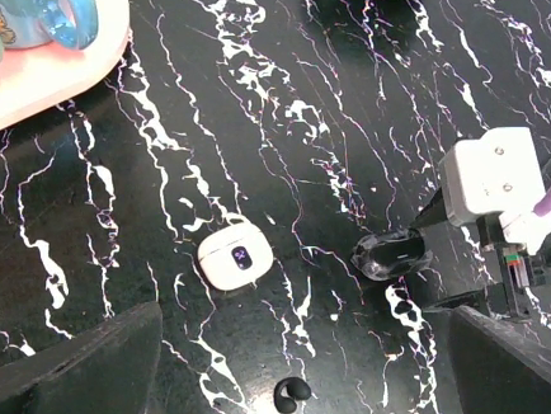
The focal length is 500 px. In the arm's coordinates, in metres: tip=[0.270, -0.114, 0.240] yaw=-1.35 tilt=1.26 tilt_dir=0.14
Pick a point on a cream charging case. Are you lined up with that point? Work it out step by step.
Cream charging case: pixel (235, 257)
Where the gripper would land, going straight down: (220, 390)
Error right in the image ≈ 0.001 m
Error up in the image ≈ 0.093 m
Image right, in the arm's axes = (cos(yaw), sin(yaw)) = (cos(-1.35), sin(-1.35)) = (0.219, -0.976)
Image up, in the arm's axes = (-sin(yaw), cos(yaw)) = (0.976, 0.219)
Move = error right · image right + error up · image up = 0.001 · (0.219, -0.976) + 0.093 · (0.976, 0.219) = (0.091, 0.019) m
New position = tip + move = (0.270, -0.114) + (0.091, 0.019) = (0.361, -0.095) m
Distance to move = √(0.091² + 0.019²) = 0.093 m
Lined up (within 0.02 m)? 0.093 ≥ 0.02, so no
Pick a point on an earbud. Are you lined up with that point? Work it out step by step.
Earbud: pixel (291, 390)
Where the gripper would land, going straight down: (220, 390)
Error right in the image ≈ 0.052 m
Error up in the image ≈ 0.002 m
Image right, in the arm's axes = (cos(yaw), sin(yaw)) = (cos(-1.35), sin(-1.35)) = (0.219, -0.976)
Image up, in the arm's axes = (-sin(yaw), cos(yaw)) = (0.976, 0.219)
Move = error right · image right + error up · image up = 0.052 · (0.219, -0.976) + 0.002 · (0.976, 0.219) = (0.013, -0.050) m
New position = tip + move = (0.270, -0.114) + (0.013, -0.050) = (0.283, -0.164) m
Distance to move = √(0.013² + (-0.050)²) = 0.052 m
Lined up (within 0.02 m)? 0.052 ≥ 0.02, so no
